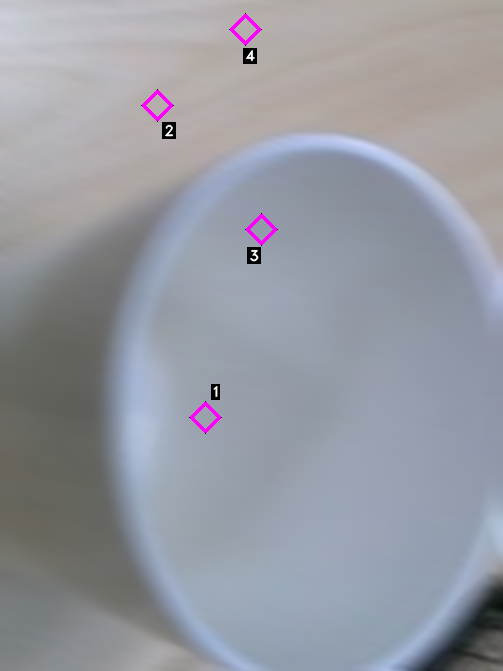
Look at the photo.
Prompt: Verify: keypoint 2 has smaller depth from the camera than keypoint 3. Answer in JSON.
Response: {"result": false}

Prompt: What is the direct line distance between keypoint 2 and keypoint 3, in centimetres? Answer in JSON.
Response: {"result_cm": 8.5}

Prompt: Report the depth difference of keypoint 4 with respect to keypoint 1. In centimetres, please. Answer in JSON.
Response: {"result_cm": 4.5}

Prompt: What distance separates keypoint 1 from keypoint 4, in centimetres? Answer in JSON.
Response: {"result_cm": 11.2}

